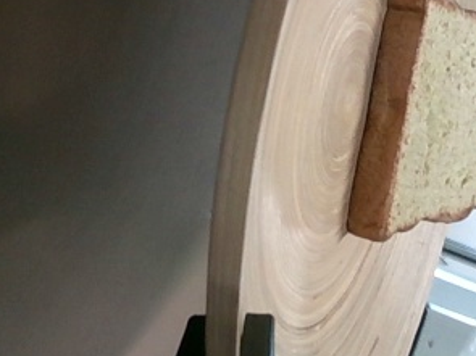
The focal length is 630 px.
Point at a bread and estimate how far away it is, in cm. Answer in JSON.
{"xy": [449, 63], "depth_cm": 26.0}
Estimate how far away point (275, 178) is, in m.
0.18
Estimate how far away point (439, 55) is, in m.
0.25
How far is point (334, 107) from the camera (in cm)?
21.8
